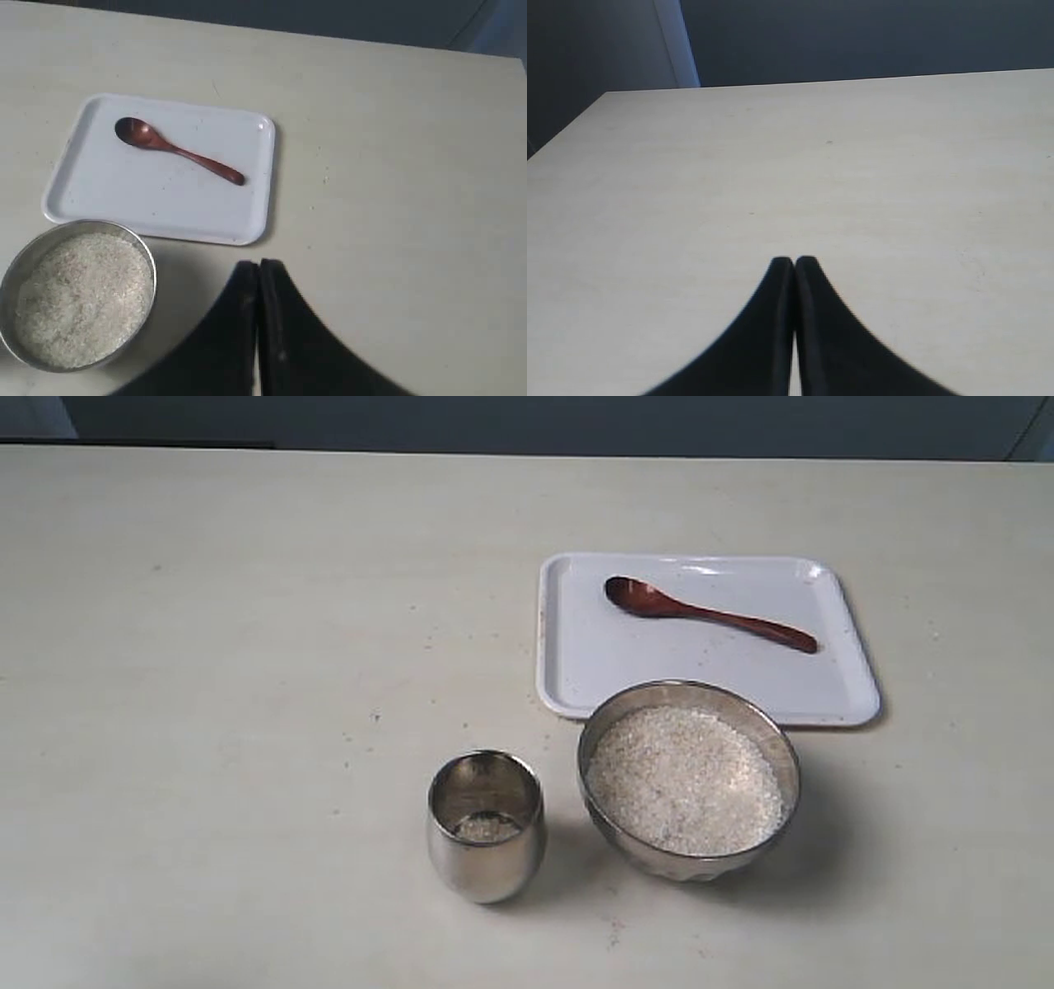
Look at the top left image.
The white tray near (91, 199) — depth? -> 48.1 cm.
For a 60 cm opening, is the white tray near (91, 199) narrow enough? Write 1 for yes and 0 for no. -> 1
